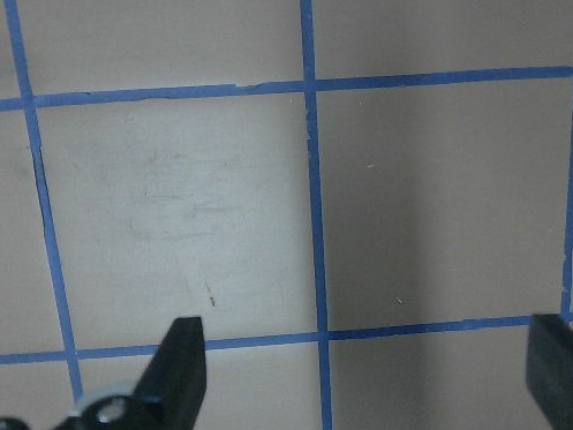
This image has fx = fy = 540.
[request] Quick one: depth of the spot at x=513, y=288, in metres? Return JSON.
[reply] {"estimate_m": 0.513}
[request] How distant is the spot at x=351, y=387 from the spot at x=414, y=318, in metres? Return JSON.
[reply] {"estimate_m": 0.096}
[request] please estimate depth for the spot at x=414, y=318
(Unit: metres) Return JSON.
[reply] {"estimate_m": 0.522}
